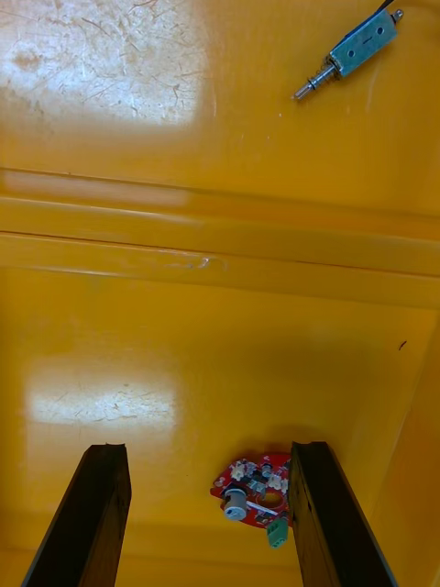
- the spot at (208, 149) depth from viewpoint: 20cm
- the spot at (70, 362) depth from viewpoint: 24cm
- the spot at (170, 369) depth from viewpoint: 24cm
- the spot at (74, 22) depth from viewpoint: 18cm
